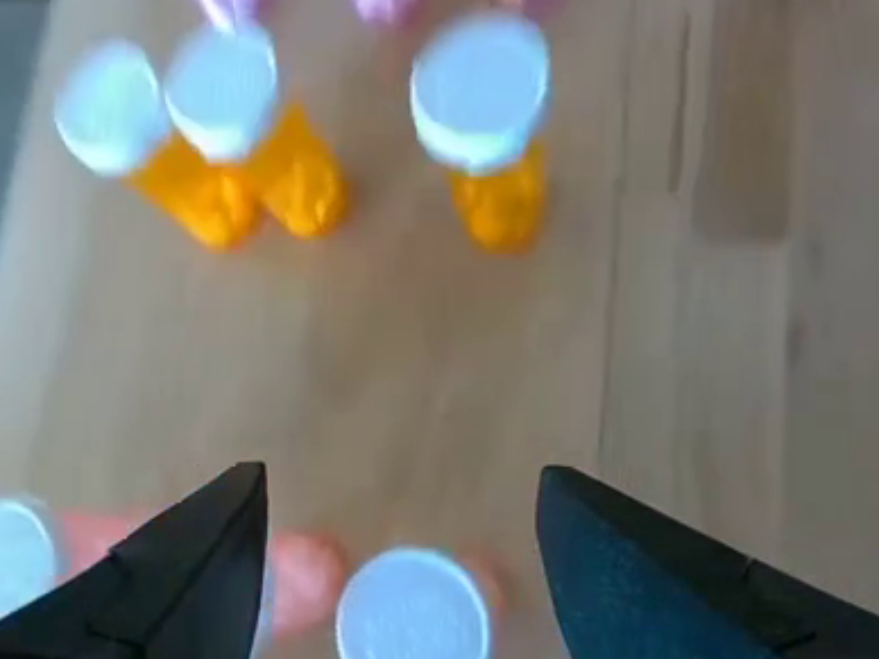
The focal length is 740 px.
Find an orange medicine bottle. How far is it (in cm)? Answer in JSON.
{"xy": [109, 114], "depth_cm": 16.4}
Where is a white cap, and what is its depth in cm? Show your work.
Location: (483, 64)
Edge pixels: (480, 14), (480, 173)
Size in the image = 173 - 14 = 159 px
Real size ≈ 3.1 cm
Distance from the camera = focal length × real size / size in the image = 740 × 3.1 / 159 = 14.4 cm
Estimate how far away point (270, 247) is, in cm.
21.2
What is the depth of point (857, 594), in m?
0.277
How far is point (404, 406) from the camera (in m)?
0.191
